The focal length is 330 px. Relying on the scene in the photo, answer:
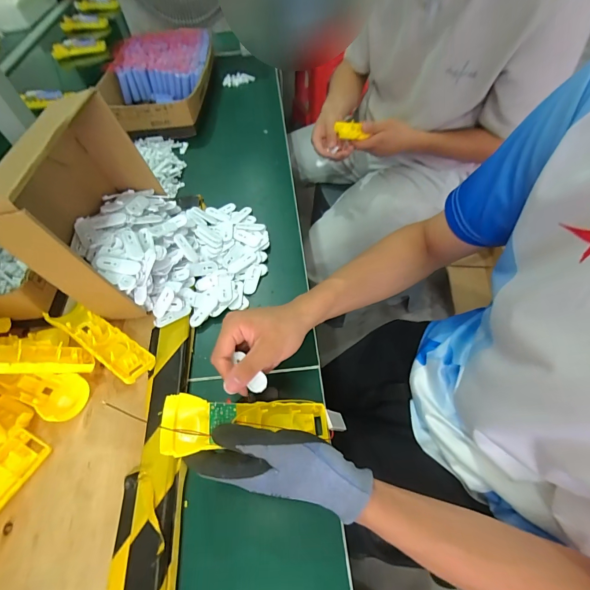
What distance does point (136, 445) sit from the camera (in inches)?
13.48

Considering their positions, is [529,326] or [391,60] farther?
[391,60]

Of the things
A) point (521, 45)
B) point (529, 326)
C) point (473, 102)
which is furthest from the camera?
point (473, 102)

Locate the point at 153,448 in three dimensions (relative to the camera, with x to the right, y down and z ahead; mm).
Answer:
(-150, 163, 337)

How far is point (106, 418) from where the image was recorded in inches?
14.19

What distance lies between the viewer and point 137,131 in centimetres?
68.3

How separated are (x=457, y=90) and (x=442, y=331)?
1.675ft

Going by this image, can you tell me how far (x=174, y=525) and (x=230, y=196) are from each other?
1.583 ft

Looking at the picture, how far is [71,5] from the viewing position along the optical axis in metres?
1.21

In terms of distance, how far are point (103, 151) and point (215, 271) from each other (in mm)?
217

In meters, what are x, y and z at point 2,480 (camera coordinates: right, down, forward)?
(-0.297, 0.188, 0.318)

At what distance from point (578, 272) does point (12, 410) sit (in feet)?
1.84

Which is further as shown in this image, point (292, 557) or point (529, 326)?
point (292, 557)

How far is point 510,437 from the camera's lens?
295mm

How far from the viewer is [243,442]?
0.27m

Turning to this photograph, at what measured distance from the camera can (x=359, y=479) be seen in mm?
284

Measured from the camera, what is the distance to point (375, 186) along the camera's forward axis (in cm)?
80.4

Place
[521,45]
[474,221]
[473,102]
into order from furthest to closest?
[473,102] → [521,45] → [474,221]

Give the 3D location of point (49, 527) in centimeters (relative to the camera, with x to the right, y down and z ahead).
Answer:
(-23.7, 22.5, 30.4)

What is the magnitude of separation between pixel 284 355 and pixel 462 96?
26.29 inches

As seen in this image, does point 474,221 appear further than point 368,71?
No

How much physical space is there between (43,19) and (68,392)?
1540mm

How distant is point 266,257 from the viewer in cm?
49.5
